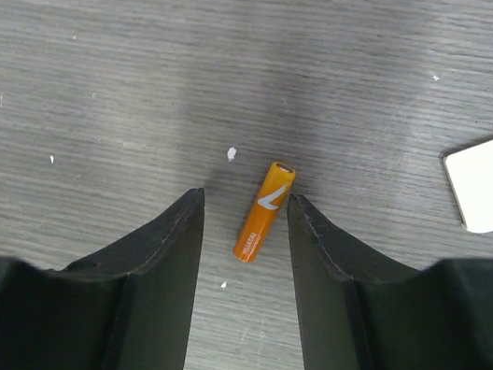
<question>Estimate depth: the orange battery at (280, 177).</question>
<answer>Roughly 14.2 centimeters.</answer>
<question>Give me the longest visible dimension of the orange battery at (280, 177).</question>
<answer>around 4.4 centimeters</answer>
